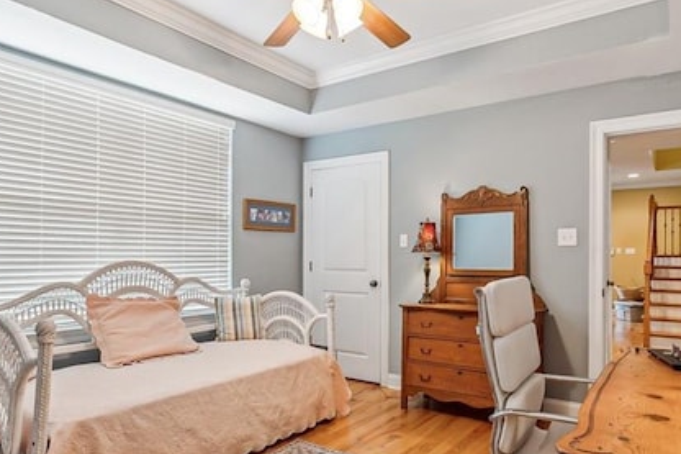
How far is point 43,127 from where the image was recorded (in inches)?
120

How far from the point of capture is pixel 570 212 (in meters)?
3.48

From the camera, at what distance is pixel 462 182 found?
398cm

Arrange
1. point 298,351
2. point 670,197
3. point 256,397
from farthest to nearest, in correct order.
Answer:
1. point 670,197
2. point 298,351
3. point 256,397

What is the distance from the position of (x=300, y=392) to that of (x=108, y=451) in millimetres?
1259

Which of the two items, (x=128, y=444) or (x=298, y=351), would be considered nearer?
(x=128, y=444)

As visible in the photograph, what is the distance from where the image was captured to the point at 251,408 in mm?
2762

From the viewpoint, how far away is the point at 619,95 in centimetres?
334

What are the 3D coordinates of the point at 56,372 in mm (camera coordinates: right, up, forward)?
(-1602, -826, 2718)

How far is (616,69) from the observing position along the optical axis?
316 cm

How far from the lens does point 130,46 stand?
2.87 m

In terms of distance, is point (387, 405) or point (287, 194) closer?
point (387, 405)

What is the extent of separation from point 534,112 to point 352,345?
8.18 feet

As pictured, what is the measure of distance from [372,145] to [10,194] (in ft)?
9.11

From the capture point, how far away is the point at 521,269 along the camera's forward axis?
11.9 ft

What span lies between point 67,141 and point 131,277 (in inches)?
37.9

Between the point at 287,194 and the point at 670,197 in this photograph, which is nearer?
the point at 287,194

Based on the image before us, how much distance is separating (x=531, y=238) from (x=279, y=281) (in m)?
2.26

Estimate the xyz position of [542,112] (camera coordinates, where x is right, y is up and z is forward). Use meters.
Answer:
(1.48, 0.83, 3.63)

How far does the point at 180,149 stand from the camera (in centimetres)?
385

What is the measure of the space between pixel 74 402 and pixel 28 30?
77.0 inches

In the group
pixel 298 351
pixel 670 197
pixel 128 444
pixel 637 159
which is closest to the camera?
pixel 128 444

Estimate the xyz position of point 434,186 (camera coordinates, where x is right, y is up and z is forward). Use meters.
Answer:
(0.79, 0.33, 4.11)
